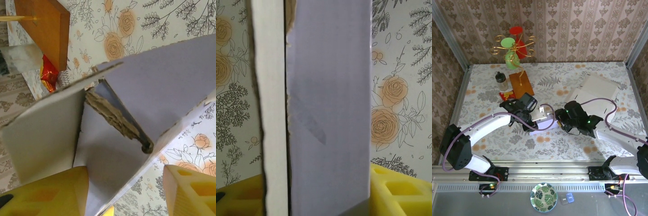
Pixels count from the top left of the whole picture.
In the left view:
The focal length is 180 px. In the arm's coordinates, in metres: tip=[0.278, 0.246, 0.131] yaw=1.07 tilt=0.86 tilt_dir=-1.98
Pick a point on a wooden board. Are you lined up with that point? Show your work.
Wooden board: at (42, 31)
Spot straight below the gripper: (126, 174)
Gap right in the image ≈ -0.346 m
Gap up in the image ≈ 0.043 m
Image right, in the arm's axes = (cos(yaw), sin(yaw)) = (cos(1.07), sin(1.07)) = (0.480, 0.877)
Image up, in the arm's axes = (-sin(yaw), cos(yaw)) = (-0.877, 0.480)
Move = gap right · image right + gap up · image up = -0.346 · (0.480, 0.877) + 0.043 · (-0.877, 0.480) = (-0.204, -0.283) m
New position = tip + move = (0.278, 0.246) + (-0.204, -0.283) = (0.074, -0.037) m
Distance to move = √((-0.204)² + (-0.283)²) = 0.349 m
Lined up (within 0.02 m)? 0.349 ≥ 0.02, so no
